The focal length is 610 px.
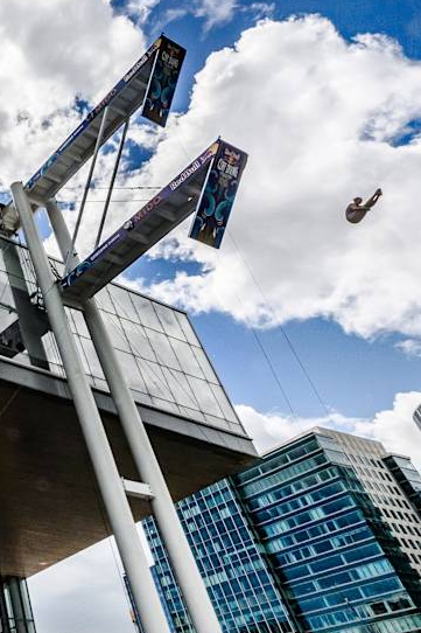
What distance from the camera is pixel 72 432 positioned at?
21.5m

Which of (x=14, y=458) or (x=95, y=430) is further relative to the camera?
(x=14, y=458)

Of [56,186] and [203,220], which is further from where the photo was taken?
[56,186]

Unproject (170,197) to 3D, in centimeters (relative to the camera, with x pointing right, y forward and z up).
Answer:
(-128, 1945, 381)

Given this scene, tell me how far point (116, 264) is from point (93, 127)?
5704 mm

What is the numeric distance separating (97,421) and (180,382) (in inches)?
305

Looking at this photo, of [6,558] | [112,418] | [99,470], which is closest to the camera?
[99,470]

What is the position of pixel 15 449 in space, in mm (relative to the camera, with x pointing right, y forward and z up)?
(-6894, 21610, -4672)

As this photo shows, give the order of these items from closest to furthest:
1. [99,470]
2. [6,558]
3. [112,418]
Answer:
[99,470], [112,418], [6,558]

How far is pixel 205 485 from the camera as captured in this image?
1124 inches

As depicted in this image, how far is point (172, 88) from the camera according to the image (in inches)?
829

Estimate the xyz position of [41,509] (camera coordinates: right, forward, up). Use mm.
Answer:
(-7308, 26491, -8318)

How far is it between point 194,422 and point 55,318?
749cm

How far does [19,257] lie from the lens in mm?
22650

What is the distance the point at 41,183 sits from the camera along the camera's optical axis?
76.2 ft

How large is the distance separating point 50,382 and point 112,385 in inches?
78.7

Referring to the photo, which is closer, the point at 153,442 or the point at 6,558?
the point at 153,442

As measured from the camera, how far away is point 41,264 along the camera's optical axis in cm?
2115

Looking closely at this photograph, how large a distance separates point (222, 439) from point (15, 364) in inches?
383

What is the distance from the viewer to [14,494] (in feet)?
80.4

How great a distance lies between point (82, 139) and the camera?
891 inches

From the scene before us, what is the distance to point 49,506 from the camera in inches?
1039

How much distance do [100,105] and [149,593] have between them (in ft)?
53.0
